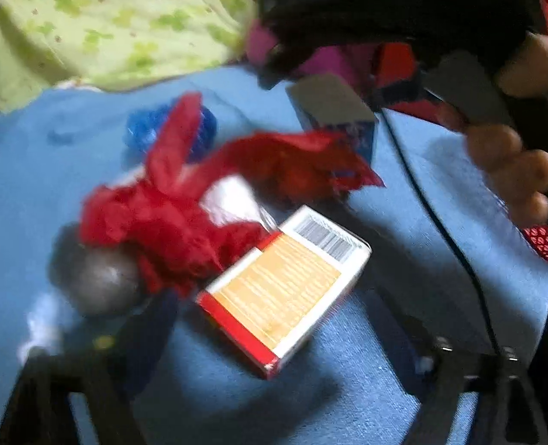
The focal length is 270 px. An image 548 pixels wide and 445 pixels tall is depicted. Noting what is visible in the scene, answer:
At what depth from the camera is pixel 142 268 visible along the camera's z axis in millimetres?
141

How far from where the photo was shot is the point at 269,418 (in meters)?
0.114

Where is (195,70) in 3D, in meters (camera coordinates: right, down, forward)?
(-0.221, -0.431, 0.634)

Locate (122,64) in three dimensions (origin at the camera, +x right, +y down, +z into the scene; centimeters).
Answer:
(-41.6, -43.3, 54.1)

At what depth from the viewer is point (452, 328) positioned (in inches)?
5.58

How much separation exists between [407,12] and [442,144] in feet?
1.037

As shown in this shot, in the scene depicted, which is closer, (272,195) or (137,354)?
(137,354)

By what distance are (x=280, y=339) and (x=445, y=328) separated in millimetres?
125

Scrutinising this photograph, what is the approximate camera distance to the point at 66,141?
34.1 cm

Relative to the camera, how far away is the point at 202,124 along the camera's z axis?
0.800 feet

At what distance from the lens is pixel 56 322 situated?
0.142 metres

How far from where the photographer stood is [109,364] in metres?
0.063

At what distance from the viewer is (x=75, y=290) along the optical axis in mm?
118

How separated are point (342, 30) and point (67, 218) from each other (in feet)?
0.961

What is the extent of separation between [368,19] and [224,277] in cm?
13.7

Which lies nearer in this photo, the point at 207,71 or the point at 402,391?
the point at 402,391

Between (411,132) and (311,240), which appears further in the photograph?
(411,132)
